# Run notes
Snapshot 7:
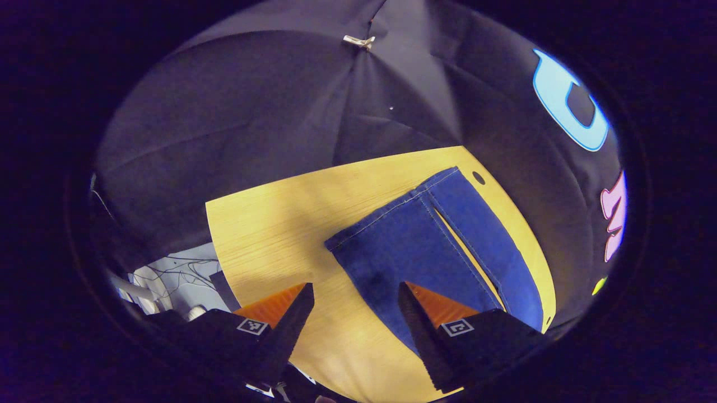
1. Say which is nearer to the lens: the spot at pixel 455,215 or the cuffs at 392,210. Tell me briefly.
The cuffs at 392,210, I think.
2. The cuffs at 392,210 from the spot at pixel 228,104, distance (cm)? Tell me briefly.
~46.1 cm
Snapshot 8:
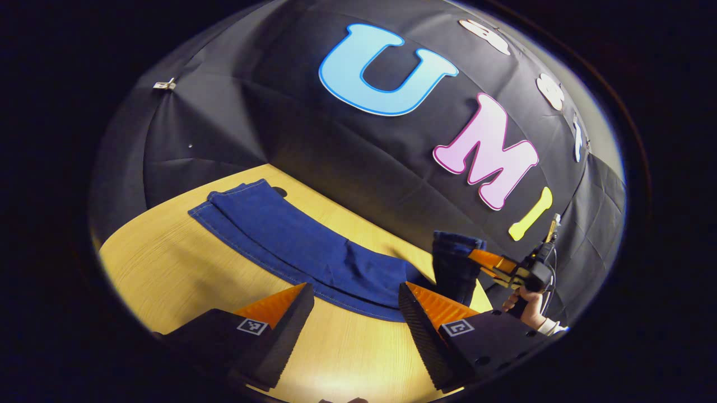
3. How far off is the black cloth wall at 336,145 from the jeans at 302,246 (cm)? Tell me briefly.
Close to 31.6 cm.
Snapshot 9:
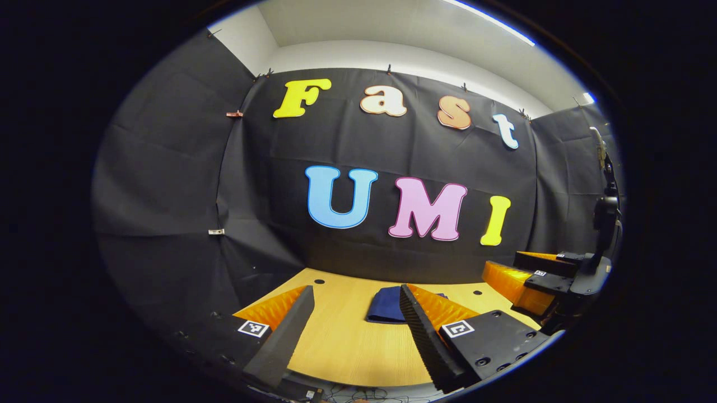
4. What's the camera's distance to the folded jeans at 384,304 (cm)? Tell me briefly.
It's 65.7 cm away.
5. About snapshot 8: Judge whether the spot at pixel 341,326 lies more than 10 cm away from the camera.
Yes.
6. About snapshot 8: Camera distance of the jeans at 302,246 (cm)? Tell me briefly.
The camera is 36.9 cm from the jeans at 302,246.
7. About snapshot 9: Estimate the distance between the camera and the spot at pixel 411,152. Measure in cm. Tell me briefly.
I'd say 77.9 cm.
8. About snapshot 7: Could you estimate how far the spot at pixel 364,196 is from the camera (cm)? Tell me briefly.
The depth is 27.8 cm.
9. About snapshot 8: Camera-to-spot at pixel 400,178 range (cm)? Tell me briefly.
I'd estimate 49.9 cm.
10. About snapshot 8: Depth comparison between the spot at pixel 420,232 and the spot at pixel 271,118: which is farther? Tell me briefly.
The spot at pixel 420,232, by depth.
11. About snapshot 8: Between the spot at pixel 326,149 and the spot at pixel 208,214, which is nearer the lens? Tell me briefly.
The spot at pixel 208,214, I think.
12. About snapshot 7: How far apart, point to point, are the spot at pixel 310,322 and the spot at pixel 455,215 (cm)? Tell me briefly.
About 31.9 cm apart.
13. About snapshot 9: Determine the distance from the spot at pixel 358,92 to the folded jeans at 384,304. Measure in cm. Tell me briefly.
About 117.6 cm.
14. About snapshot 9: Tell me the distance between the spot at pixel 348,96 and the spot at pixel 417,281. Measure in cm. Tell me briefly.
119.9 cm or so.
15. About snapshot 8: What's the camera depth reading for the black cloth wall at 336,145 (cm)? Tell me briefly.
About 47.5 cm.
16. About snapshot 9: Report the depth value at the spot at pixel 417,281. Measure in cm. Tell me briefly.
Its depth is about 88.1 cm.
